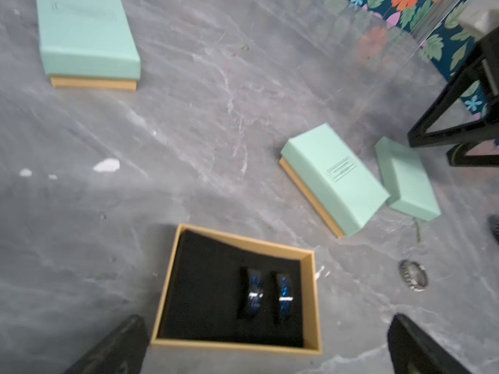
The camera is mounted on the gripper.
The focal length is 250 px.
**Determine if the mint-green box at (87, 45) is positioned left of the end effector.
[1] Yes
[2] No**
[1]

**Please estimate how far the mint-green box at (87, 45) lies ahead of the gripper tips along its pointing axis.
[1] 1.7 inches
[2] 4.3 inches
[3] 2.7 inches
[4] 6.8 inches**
[2]

